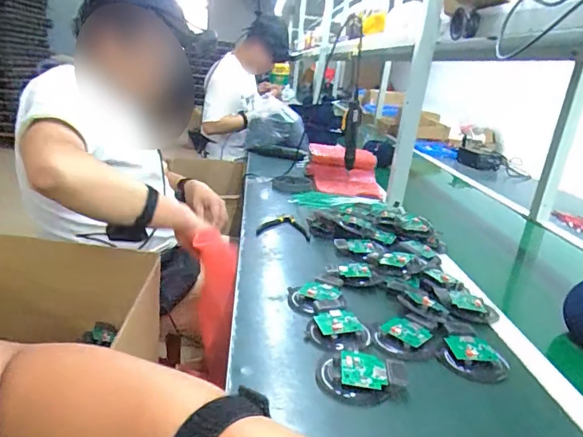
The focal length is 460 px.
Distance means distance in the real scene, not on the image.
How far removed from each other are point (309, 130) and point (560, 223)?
3.253 ft

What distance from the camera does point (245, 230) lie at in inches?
39.91

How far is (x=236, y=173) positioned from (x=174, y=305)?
0.93 m

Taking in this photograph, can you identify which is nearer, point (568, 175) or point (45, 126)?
point (45, 126)

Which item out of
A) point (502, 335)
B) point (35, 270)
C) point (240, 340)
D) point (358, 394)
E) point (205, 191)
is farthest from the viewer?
point (205, 191)

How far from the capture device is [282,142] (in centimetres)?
177.1

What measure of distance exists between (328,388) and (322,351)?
0.07 metres

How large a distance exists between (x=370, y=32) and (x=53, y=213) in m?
1.31

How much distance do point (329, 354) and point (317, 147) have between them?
38.86 inches

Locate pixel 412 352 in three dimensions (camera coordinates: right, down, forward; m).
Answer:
(0.164, 0.181, 0.616)

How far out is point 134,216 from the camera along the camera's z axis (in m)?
0.78

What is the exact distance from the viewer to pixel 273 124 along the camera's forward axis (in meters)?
1.77

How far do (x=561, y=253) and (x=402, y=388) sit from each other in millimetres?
942

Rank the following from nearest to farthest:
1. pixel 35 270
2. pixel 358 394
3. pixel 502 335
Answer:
pixel 358 394 → pixel 502 335 → pixel 35 270

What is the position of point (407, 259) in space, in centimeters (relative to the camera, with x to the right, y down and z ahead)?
(20.9, 7.4, 82.4)

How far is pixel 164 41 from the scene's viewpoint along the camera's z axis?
3.387ft

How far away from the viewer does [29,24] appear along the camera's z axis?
6.980ft

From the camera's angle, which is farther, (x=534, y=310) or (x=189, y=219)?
(x=534, y=310)

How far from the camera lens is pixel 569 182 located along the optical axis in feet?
5.46

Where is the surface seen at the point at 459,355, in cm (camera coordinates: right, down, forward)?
(22.5, 18.4, 61.1)

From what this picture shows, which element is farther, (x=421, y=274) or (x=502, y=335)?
(x=421, y=274)

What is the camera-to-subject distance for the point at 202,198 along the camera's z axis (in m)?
1.18

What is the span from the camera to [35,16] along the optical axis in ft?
6.75
